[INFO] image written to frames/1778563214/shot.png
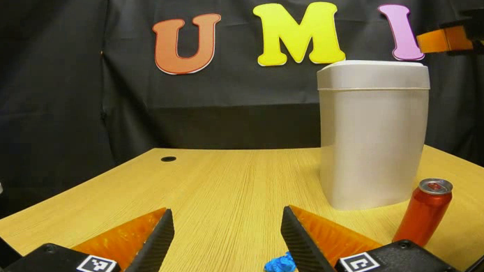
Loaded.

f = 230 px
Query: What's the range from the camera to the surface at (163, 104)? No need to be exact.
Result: 0.76 meters.
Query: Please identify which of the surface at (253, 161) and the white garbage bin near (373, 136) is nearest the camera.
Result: The white garbage bin near (373, 136).
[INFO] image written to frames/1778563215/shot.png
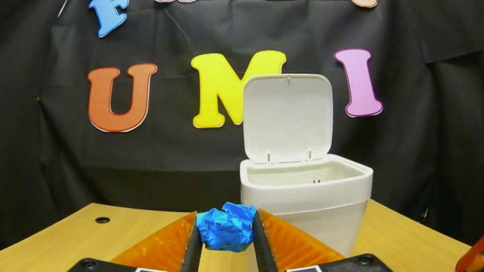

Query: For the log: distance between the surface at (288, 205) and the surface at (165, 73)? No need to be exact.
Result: 0.63 meters.
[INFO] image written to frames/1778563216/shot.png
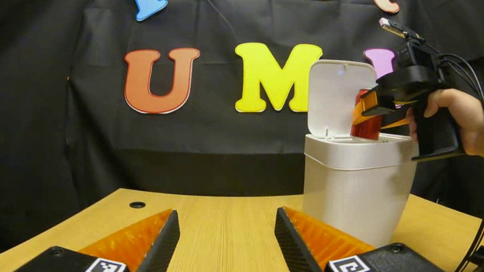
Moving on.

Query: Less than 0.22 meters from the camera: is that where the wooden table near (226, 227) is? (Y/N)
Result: N.
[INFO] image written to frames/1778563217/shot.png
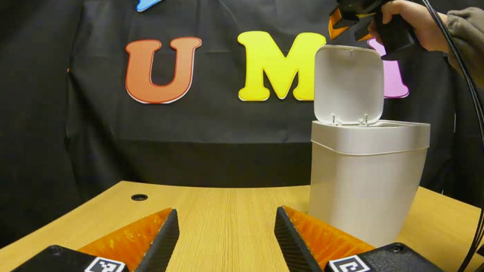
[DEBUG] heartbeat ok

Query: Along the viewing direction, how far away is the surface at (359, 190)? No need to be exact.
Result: 0.28 meters.
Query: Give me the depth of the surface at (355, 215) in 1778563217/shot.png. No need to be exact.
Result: 0.29 meters.
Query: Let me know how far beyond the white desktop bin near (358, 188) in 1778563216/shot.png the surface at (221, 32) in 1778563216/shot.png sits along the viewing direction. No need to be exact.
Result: 0.44 meters.
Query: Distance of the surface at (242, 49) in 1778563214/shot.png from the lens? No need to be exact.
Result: 0.72 meters.
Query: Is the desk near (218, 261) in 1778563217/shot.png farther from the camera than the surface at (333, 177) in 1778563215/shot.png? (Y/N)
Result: N.
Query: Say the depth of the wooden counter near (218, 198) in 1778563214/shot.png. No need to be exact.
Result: 0.42 meters.
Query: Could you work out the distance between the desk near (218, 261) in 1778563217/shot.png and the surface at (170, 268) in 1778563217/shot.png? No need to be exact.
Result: 0.08 meters.
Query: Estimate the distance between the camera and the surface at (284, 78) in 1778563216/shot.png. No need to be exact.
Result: 0.72 meters.
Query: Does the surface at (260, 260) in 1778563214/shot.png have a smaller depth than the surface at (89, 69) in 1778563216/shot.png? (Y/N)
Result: Y.
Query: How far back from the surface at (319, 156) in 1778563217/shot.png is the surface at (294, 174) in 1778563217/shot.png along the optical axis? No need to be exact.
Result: 0.33 meters.
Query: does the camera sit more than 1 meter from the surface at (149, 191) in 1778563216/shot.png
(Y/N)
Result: N.
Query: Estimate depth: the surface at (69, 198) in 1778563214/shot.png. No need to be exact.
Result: 0.35 meters.
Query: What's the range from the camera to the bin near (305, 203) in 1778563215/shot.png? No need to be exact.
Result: 0.24 meters.
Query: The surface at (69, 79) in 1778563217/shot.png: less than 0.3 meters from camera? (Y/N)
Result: N.
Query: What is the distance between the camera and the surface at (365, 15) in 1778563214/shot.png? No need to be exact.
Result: 0.63 meters.
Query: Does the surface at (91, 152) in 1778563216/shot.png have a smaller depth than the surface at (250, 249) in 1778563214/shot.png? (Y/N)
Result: N.
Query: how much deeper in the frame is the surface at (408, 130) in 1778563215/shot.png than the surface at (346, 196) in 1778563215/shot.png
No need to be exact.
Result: 0.47 meters.
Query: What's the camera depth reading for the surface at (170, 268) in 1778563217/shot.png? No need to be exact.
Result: 0.29 meters.
